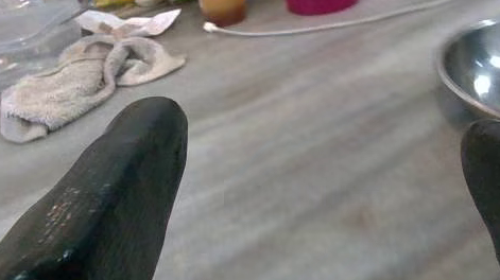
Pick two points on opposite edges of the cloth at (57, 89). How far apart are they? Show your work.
Real span ≈ 13.6 cm
Opposite edges: (0, 119), (153, 41)
Span in the image = √((153 − 0)² + (119 − 41)²) = 172 px
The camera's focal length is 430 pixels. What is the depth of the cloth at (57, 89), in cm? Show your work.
Depth = focal length × real span ÷ span in the image = 430 × 13.6 ÷ 172 = 34.0 cm
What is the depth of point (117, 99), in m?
0.355
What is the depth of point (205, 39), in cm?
44.7
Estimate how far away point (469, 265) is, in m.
0.172
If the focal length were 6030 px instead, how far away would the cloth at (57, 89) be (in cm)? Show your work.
Depth = focal length × real span ÷ span in the image = 6030 × 13.6 ÷ 172 = 476.8 cm
